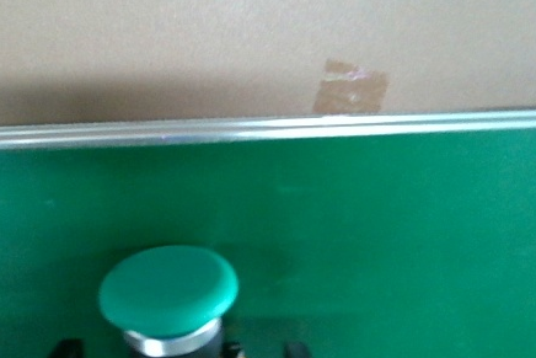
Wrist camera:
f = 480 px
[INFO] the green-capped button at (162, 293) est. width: 0.04m
